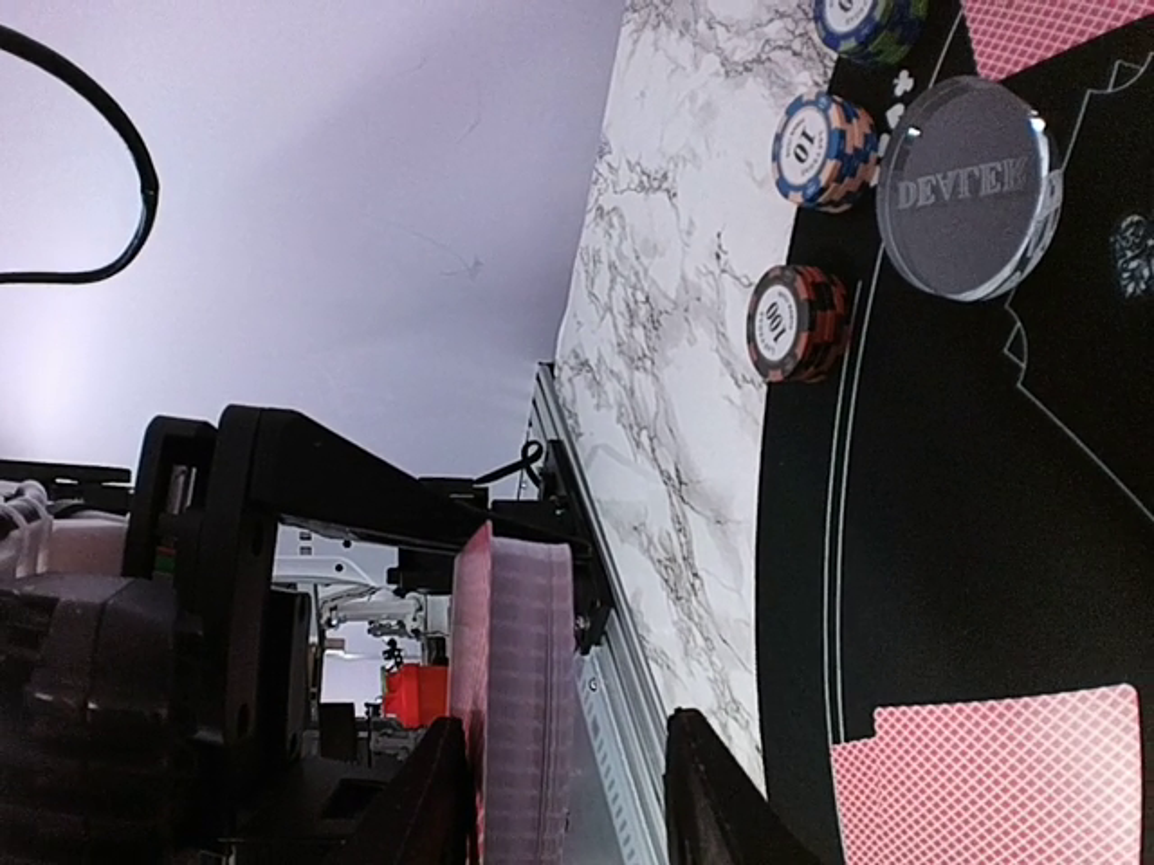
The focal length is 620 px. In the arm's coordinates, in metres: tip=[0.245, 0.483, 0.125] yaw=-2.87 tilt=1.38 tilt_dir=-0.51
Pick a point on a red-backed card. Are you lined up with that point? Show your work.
Red-backed card: pixel (1019, 35)
Spot straight below the gripper: (992, 666)
Gap right in the picture ~ 0.063 m
Gap up in the picture ~ 0.148 m
Picture right, in the arm's axes = (cos(yaw), sin(yaw)) = (cos(-2.87), sin(-2.87)) = (-0.963, -0.268)
Picture up, in the arm's axes = (-sin(yaw), cos(yaw)) = (0.268, -0.963)
Move = gap right * picture right + gap up * picture up = 0.063 * (-0.963, -0.268) + 0.148 * (0.268, -0.963) = (-0.021, -0.159) m
Goal = tip + move = (0.245, 0.483) + (-0.021, -0.159) = (0.224, 0.324) m
Distance to move = sqrt((-0.021)**2 + (-0.159)**2) = 0.160 m
Lined up (within 0.02 m)? 0.160 >= 0.02, so no
